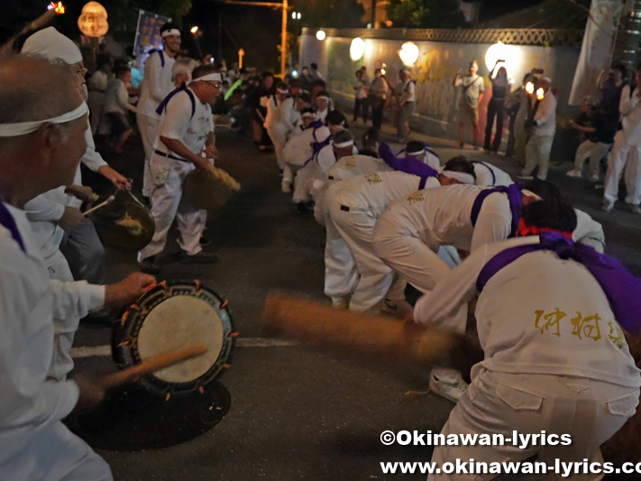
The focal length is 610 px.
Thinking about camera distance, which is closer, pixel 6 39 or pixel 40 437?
pixel 40 437

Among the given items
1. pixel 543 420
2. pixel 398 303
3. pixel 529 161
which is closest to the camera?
pixel 543 420

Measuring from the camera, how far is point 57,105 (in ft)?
4.88

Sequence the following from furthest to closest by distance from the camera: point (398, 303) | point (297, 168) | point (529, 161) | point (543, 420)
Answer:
point (529, 161) → point (297, 168) → point (398, 303) → point (543, 420)

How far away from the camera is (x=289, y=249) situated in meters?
7.30

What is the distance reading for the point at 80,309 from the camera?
6.79ft

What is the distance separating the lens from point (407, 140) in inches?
717

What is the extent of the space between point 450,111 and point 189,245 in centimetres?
1404

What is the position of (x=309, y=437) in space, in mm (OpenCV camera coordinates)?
(-63, 1147, 3566)

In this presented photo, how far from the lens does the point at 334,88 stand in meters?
29.9

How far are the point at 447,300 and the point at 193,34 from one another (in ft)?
108

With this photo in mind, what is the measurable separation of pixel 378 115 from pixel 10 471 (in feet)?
59.1

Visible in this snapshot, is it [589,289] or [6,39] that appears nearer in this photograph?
[589,289]

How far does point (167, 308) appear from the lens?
10.5 feet

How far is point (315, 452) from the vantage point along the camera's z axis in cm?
342

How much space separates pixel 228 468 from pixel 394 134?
1710cm

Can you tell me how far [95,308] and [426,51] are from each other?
20.1m

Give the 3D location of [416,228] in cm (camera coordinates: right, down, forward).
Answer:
(70, -9, 449)

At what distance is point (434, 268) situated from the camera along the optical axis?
4350mm

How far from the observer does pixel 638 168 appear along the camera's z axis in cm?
976

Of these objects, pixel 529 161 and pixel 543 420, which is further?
pixel 529 161

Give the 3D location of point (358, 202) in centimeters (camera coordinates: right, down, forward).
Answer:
(32, -32, 512)

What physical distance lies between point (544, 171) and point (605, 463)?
10186 millimetres
